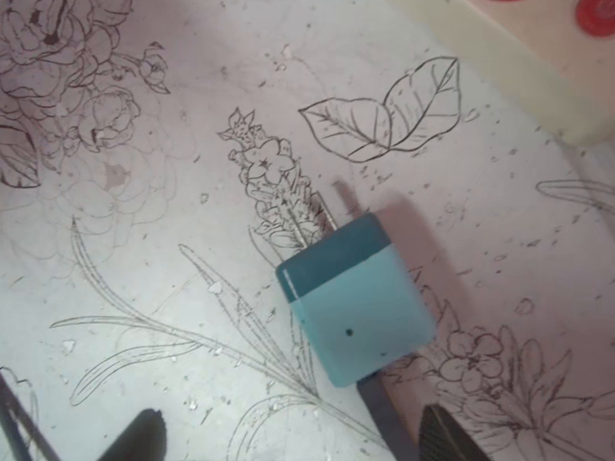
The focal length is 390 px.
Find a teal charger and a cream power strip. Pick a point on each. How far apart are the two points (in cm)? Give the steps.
Teal charger: at (354, 299), depth ≈ 13.0 cm
Cream power strip: at (571, 15), depth ≈ 12.3 cm
Difference across the image ≈ 10.9 cm
Depth difference = 13.0 - 12.3 = 0.7 cm
Straight-line distance = sqrt(difference across the image^2 + depth difference^2) = sqrt(10.9^2 + 0.7^2) = 10.9 cm
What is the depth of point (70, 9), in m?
0.193
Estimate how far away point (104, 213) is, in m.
0.179
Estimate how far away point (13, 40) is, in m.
0.197
